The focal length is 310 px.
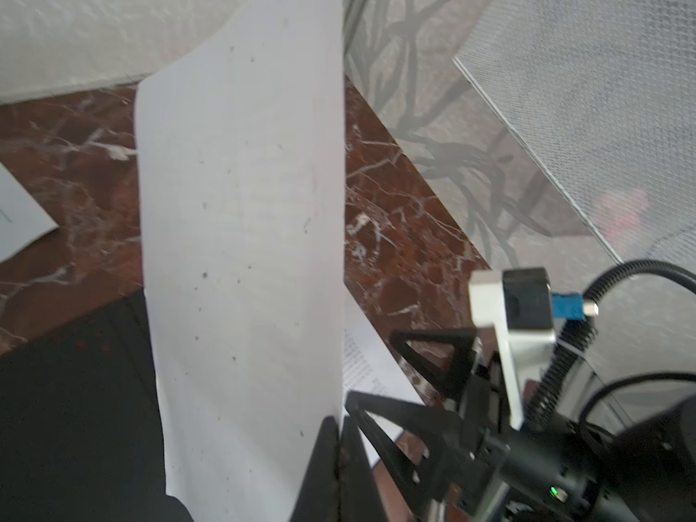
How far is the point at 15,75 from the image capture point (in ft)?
1.216

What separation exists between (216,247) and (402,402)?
0.486ft

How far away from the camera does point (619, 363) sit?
0.540 meters

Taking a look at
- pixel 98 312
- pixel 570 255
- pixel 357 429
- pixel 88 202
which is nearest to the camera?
pixel 357 429

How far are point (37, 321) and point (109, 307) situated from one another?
59 millimetres

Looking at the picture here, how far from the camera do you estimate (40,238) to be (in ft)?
1.060

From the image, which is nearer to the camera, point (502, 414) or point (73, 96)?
point (502, 414)

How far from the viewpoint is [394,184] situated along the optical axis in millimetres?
564

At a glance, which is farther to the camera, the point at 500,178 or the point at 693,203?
the point at 500,178

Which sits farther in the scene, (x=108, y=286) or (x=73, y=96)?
(x=73, y=96)

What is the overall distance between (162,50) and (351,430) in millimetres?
573

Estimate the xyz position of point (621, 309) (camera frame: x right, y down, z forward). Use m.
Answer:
(0.427, 0.071, 0.502)

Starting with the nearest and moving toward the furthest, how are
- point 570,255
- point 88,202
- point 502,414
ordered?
point 502,414 < point 88,202 < point 570,255

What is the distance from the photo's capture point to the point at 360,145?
56.5cm

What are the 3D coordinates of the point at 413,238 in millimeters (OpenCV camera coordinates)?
(110, -35, 531)

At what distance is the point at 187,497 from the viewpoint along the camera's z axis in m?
0.266

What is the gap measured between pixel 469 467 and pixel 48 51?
1.968 feet

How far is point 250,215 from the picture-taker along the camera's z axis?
0.399 ft

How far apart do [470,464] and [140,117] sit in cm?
29.1

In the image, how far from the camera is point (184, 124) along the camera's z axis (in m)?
0.153

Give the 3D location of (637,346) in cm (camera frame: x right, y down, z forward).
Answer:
(45.5, 12.5, 50.7)

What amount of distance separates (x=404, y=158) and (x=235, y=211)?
20.42 inches

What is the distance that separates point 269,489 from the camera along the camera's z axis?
0.143 metres
